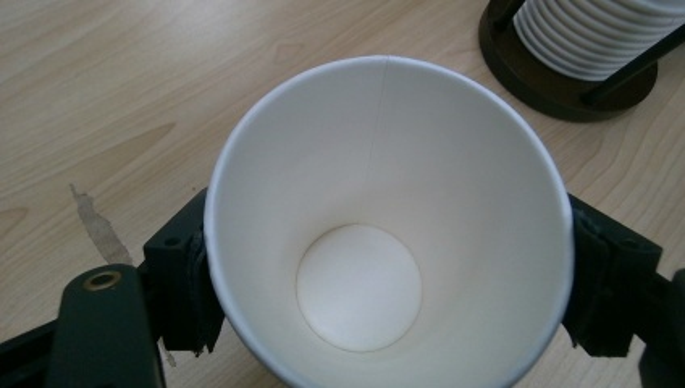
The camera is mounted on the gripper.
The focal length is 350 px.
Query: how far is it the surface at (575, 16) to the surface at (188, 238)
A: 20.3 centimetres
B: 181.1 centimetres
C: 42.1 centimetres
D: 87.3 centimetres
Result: A: 20.3 centimetres
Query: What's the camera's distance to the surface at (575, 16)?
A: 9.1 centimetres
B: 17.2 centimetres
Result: B: 17.2 centimetres
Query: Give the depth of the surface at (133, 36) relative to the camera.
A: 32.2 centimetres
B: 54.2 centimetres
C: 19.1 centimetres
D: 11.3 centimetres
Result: C: 19.1 centimetres
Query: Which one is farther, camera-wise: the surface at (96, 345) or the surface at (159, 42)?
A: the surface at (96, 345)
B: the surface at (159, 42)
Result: B: the surface at (159, 42)
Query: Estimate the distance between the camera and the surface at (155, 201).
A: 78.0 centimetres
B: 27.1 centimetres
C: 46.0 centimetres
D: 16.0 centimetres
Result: D: 16.0 centimetres
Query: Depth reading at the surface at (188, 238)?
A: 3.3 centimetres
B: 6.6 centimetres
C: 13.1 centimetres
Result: B: 6.6 centimetres
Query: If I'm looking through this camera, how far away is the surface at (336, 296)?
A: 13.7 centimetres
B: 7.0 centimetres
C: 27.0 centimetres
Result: A: 13.7 centimetres
